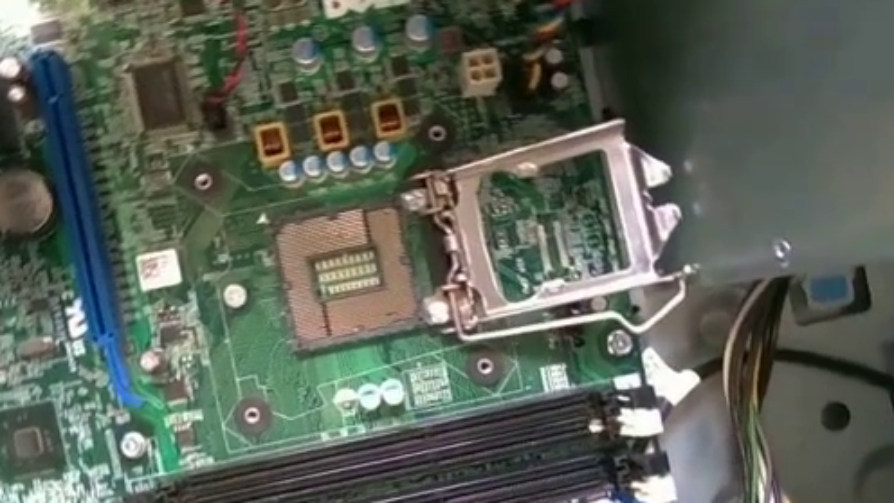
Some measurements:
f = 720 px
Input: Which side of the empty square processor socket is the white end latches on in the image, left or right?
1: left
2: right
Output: 2: right
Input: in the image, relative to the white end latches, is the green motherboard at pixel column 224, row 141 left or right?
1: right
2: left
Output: 2: left
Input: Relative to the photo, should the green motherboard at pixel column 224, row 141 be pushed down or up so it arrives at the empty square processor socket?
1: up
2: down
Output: 2: down
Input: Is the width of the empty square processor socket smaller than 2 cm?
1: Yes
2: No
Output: 2: No
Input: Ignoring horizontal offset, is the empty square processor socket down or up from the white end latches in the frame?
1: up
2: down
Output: 1: up
